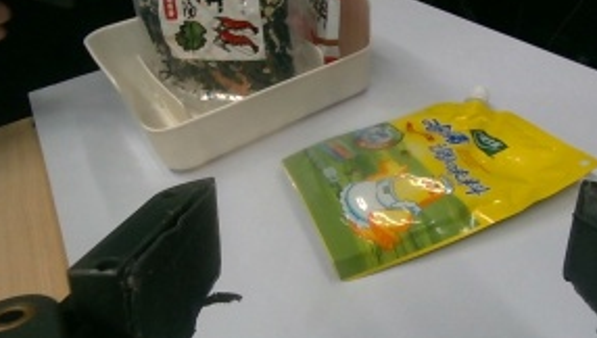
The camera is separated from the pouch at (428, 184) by 31.1 centimeters.
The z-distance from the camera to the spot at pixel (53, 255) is 37.3 centimeters.
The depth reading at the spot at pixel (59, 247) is 37.8 centimeters.
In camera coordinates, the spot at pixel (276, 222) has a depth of 33.8 centimeters.
